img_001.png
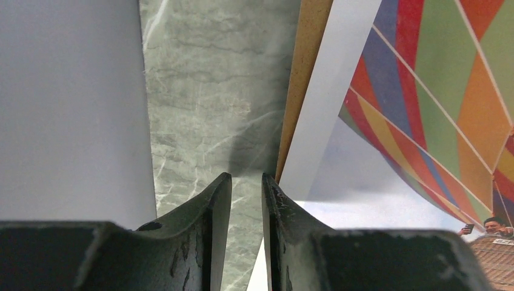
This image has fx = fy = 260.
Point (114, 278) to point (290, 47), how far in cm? 10.5 cm
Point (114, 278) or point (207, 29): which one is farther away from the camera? point (207, 29)
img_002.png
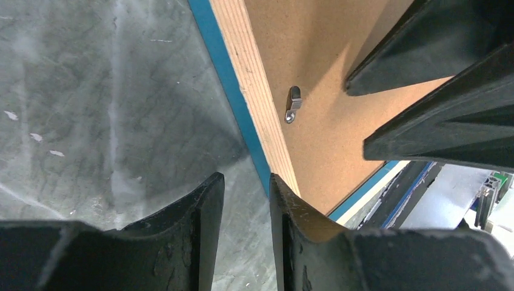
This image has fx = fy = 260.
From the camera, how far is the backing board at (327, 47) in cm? 15.2 cm
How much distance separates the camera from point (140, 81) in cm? 11.1 cm
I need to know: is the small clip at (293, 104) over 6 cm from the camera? yes
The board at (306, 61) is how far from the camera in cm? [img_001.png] 11.1 cm
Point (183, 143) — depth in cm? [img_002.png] 13.5 cm
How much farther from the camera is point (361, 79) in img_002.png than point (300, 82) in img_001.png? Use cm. 4.4 cm
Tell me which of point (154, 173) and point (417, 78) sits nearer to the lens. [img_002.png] point (154, 173)
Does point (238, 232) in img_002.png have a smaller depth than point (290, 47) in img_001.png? no
